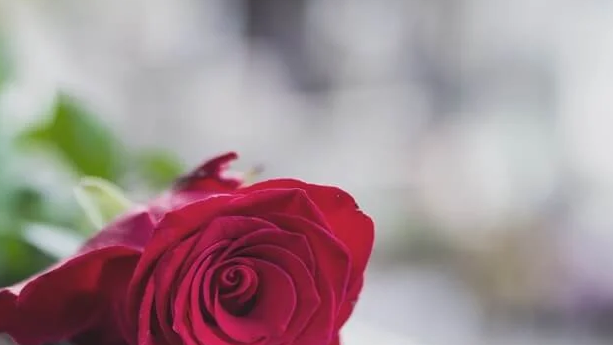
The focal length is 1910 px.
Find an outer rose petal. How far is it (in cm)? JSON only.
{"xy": [77, 297], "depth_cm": 52.3}
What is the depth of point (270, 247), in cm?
49.7
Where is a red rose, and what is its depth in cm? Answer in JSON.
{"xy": [206, 285], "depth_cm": 49.2}
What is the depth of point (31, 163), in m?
0.65
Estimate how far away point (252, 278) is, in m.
0.50
